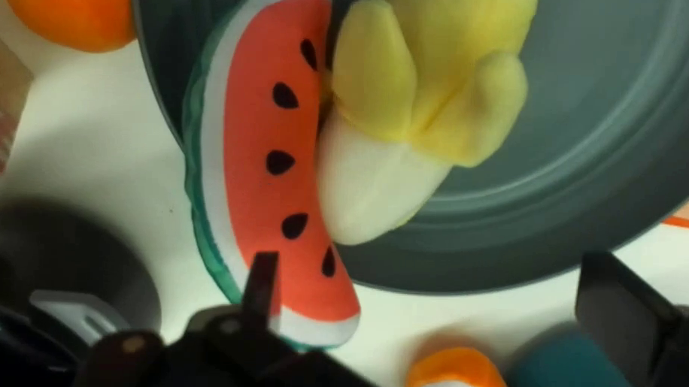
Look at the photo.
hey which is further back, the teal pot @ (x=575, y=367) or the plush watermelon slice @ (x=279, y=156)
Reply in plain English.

The more distant is the teal pot.

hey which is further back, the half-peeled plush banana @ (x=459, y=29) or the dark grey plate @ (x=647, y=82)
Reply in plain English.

The more distant is the dark grey plate.

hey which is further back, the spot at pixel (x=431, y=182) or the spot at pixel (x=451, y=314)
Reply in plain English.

The more distant is the spot at pixel (x=451, y=314).

